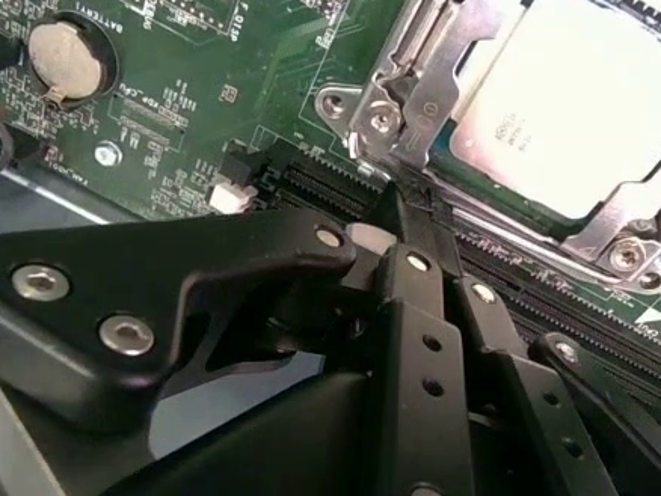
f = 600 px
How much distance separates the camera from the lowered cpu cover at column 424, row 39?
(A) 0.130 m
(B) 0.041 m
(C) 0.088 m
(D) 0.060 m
(A) 0.130 m
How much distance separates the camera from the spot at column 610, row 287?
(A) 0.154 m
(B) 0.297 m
(A) 0.154 m
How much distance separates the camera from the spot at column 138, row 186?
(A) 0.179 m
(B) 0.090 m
(A) 0.179 m
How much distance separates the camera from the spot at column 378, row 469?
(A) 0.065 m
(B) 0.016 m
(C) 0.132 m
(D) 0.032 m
(A) 0.065 m
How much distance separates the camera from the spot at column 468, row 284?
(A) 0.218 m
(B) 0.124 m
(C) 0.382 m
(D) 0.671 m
(B) 0.124 m
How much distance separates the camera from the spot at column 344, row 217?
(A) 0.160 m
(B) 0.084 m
(A) 0.160 m
